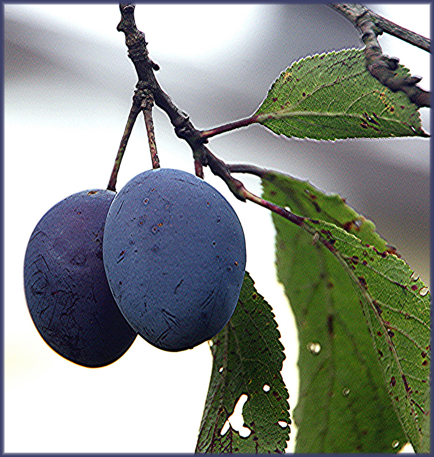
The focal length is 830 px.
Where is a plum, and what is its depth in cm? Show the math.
Pixel: (174, 257)
Endpoints: (160, 169), (188, 348)
Size in pixels = √((188 − 160)² + (348 − 169)²) = 181 px
Physical size ≈ 3.9 cm
Distance from the camera = focal length × physical size ÷ size in pixels = 830 × 3.9 ÷ 181 = 17.9 cm
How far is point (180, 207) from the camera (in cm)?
18.0
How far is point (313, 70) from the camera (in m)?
0.21
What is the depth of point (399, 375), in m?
0.20
